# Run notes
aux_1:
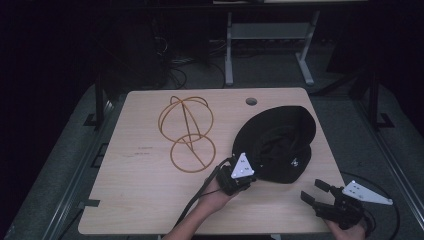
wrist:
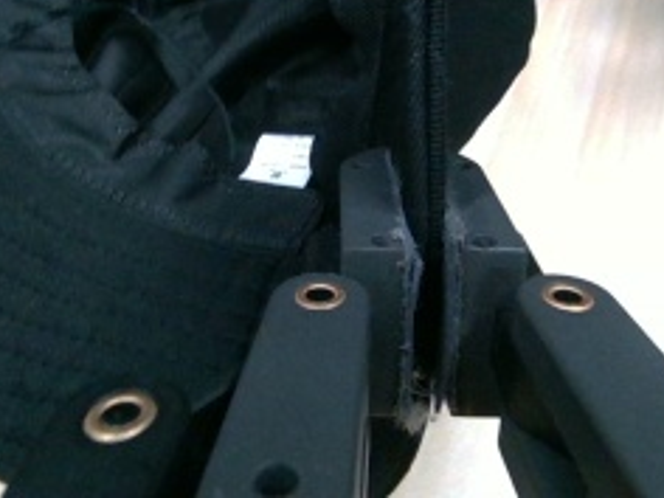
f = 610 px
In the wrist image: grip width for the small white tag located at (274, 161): 20 millimetres.
